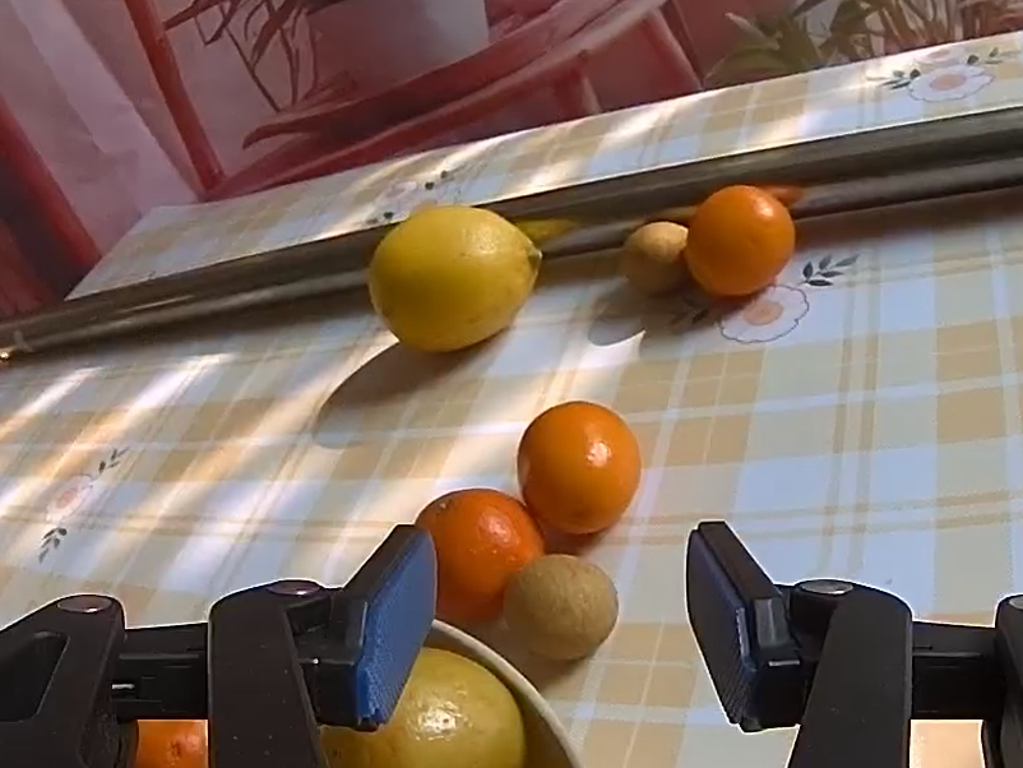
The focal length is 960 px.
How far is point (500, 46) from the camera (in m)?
0.73
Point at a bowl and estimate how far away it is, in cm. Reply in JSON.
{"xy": [545, 718], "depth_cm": 18.8}
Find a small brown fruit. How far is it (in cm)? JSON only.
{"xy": [561, 606], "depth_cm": 22.1}
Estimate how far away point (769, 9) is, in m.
0.80
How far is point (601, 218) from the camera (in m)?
0.36
